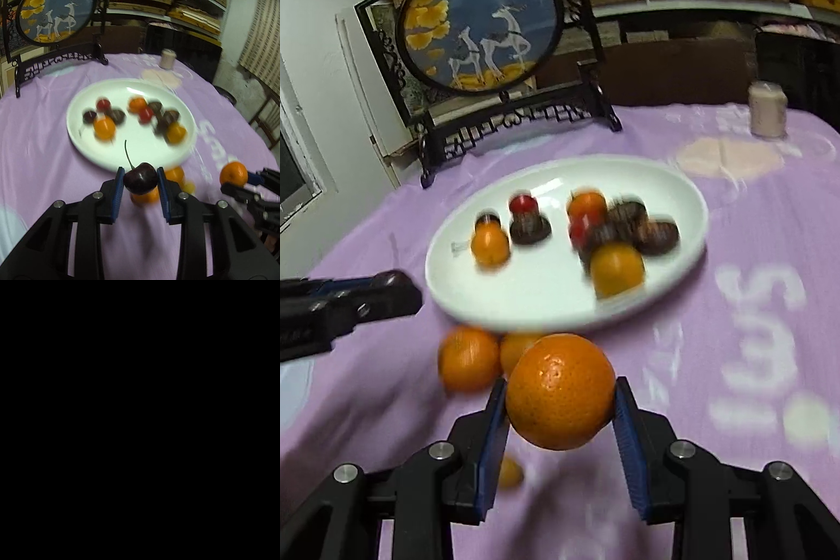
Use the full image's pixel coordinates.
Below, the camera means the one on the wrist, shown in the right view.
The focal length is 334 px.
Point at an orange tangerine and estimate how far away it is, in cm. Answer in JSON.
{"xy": [560, 391], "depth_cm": 10.1}
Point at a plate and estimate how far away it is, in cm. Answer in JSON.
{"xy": [525, 296], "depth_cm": 26.5}
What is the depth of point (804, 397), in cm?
15.1
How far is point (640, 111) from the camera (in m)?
0.61
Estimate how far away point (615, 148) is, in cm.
47.6
